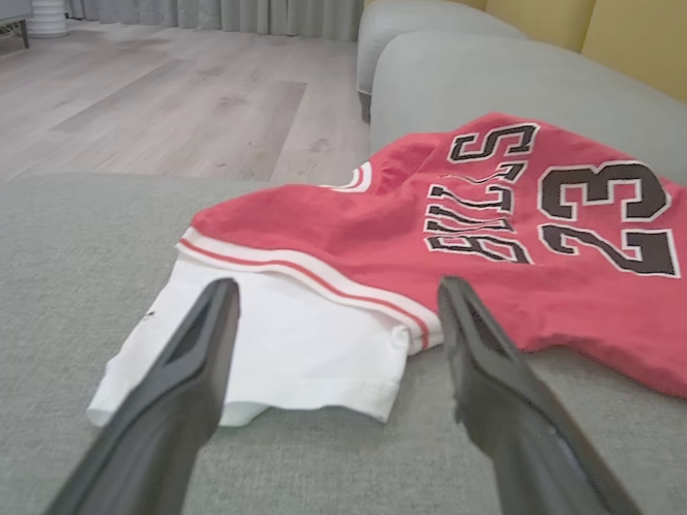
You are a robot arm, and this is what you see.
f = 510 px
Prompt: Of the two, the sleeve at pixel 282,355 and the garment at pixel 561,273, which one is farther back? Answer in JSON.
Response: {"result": "garment"}

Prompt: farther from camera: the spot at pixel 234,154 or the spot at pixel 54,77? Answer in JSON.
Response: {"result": "spot at pixel 54,77"}

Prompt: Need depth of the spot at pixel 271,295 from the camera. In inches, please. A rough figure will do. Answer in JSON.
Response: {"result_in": 10}

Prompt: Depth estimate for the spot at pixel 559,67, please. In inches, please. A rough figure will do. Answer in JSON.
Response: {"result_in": 40}

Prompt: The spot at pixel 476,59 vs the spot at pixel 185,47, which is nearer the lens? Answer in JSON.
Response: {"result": "spot at pixel 476,59"}

